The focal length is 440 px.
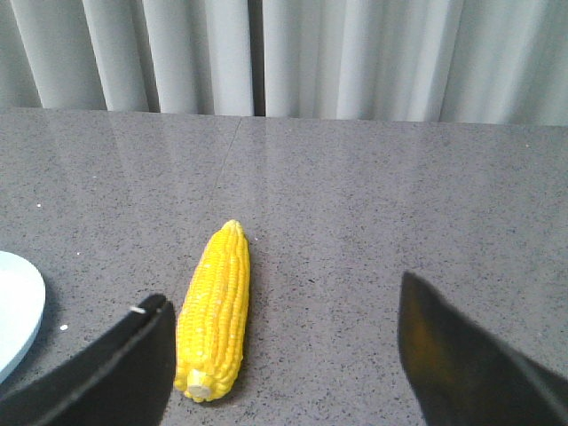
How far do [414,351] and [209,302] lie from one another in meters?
0.235

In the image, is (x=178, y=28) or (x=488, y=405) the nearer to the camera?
(x=488, y=405)

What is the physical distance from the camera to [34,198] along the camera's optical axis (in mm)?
513

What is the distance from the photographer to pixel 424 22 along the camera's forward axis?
0.611 metres

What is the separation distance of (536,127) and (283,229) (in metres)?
0.457

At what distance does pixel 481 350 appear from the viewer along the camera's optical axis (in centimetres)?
8.1

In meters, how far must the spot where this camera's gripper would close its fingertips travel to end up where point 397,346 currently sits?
0.260

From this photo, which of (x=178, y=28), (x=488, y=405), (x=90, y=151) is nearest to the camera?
(x=488, y=405)

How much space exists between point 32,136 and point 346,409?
0.579 meters

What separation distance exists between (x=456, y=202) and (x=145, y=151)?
16.07 inches

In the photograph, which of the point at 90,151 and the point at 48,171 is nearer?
the point at 48,171

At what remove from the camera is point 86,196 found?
1.697 feet

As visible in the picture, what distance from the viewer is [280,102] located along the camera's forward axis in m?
0.698

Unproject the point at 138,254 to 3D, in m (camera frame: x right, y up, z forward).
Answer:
(-0.142, -0.051, 0.435)

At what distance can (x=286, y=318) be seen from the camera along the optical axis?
14.58 inches

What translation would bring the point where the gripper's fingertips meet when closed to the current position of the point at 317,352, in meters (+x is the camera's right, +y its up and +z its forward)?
(0.025, -0.085, 0.226)

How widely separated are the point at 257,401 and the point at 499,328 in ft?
0.672

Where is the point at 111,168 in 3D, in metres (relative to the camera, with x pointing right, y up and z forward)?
(-0.220, 0.045, 0.569)

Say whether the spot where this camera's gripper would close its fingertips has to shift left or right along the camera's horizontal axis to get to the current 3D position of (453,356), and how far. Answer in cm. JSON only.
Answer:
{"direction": "right", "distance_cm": 3.0}

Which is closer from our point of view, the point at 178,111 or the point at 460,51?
the point at 460,51

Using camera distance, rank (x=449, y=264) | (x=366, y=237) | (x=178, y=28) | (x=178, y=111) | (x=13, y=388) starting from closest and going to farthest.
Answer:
(x=13, y=388)
(x=449, y=264)
(x=366, y=237)
(x=178, y=28)
(x=178, y=111)

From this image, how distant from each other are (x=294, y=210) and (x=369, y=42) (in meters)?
0.295

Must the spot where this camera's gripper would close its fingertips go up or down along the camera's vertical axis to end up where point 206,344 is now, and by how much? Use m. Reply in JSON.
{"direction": "down", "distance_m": 0.063}

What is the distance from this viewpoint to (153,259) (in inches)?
16.90

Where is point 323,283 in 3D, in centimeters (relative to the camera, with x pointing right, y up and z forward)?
(3.9, -7.4, 40.3)

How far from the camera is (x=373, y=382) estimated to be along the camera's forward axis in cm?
32.2

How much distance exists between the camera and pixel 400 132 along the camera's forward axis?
2.148 ft
